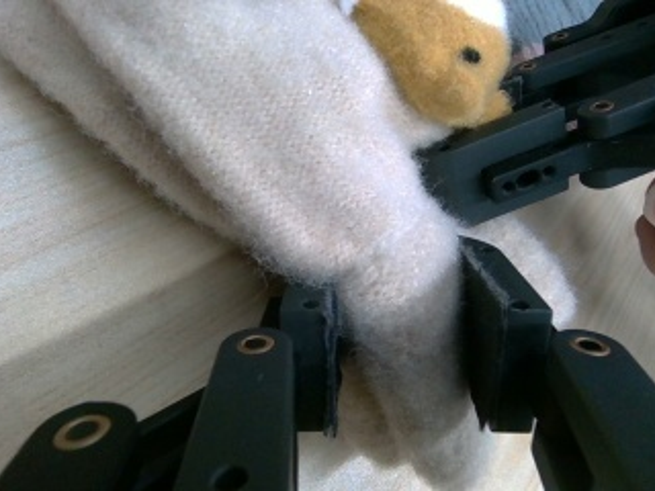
Prompt: Range to the spot at pixel (410,352)?
Response: 0.083 metres.

Prompt: I'm trying to figure out if the spot at pixel (357,307) or the spot at pixel (215,277) is closer to the camera. Which?
Response: The spot at pixel (357,307).

Prompt: What is the distance between the camera and the spot at pixel (418,424)?
Response: 0.086 metres.

Prompt: I want to know how far the spot at pixel (19,314) is from the camera.
Response: 0.082 metres.

Prompt: 0.14 metres — is the spot at pixel (160,256) closer than that to the camera? Yes or no?
Response: Yes.

